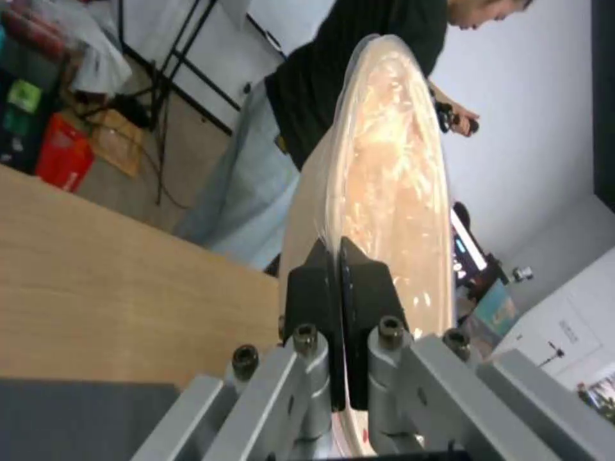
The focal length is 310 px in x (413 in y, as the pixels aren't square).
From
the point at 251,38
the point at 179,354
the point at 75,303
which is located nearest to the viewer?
the point at 75,303

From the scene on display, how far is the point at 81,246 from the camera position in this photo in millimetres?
464

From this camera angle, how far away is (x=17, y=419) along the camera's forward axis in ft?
1.063

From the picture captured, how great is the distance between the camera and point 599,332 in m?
3.597

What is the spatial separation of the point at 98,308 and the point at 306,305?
17.50 inches

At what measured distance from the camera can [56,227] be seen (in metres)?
0.449

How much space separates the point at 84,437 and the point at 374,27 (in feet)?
2.556

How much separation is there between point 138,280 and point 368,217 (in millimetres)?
438

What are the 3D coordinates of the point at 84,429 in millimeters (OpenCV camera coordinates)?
(-260, 170, 360)

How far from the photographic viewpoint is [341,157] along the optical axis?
5.77 inches

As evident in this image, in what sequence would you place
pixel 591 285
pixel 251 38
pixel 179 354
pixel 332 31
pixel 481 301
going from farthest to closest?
pixel 591 285, pixel 251 38, pixel 481 301, pixel 332 31, pixel 179 354

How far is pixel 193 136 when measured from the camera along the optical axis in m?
2.215

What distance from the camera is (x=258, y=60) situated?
2.246 metres

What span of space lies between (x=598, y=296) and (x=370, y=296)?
496.4 centimetres

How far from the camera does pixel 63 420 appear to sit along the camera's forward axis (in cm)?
35.0

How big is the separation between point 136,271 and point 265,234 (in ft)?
1.615

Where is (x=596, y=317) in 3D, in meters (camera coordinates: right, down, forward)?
(3.388, 0.726, 3.640)

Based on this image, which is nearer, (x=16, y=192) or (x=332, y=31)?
(x=16, y=192)

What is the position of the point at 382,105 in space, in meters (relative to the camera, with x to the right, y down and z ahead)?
(0.049, -0.063, 0.201)

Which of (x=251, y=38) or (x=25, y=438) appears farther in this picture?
(x=251, y=38)

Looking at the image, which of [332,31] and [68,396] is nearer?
[68,396]

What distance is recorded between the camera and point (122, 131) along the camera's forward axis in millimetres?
1642

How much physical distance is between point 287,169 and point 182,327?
0.435 metres
